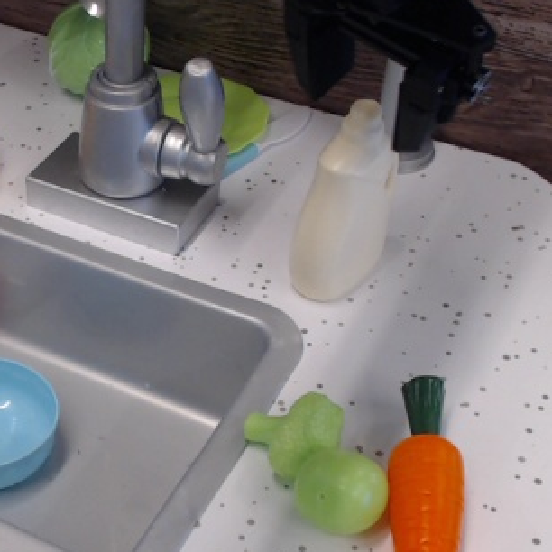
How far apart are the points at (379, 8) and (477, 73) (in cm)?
4.4
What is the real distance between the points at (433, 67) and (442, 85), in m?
0.009
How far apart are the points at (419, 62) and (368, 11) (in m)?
0.028
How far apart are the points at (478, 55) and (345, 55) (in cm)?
9.5
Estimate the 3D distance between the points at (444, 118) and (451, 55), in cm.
5.1
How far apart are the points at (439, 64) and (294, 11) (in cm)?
6.7
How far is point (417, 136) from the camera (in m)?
0.446
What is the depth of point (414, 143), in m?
0.452
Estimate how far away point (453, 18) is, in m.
0.407
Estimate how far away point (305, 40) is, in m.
0.457
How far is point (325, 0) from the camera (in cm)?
44.6
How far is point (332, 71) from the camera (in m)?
0.487
